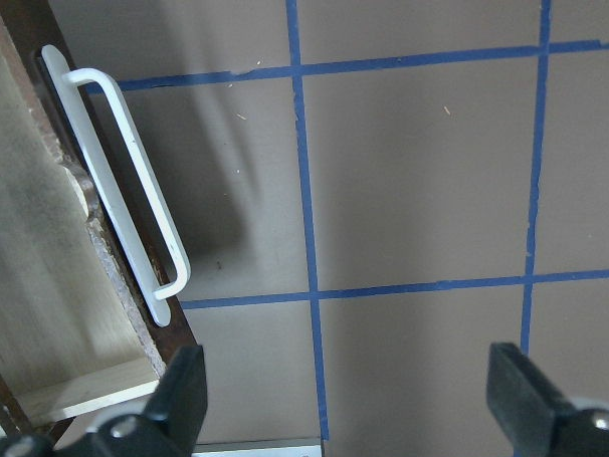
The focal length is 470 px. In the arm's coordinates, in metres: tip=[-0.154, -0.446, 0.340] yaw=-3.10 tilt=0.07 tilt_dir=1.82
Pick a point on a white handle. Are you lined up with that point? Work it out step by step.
White handle: at (66, 80)
Where the gripper would land: (325, 187)
Offset right in the picture ≈ -0.169 m
Offset up in the picture ≈ 0.100 m
Picture right, in the arm's axes = (cos(yaw), sin(yaw)) = (cos(-3.10), sin(-3.10)) = (-0.999, -0.042)
Picture up, in the arm's axes = (-sin(yaw), cos(yaw)) = (0.042, -0.999)
Move = offset right × picture right + offset up × picture up = -0.169 × (-0.999, -0.042) + 0.100 × (0.042, -0.999) = (0.173, -0.093) m
Target = tip + move = (-0.154, -0.446) + (0.173, -0.093) = (0.019, -0.539) m
Length of the move = √(0.173² + (-0.093)²) = 0.196 m
Lined up (within 0.02 m)? 0.196 ≥ 0.02, so no
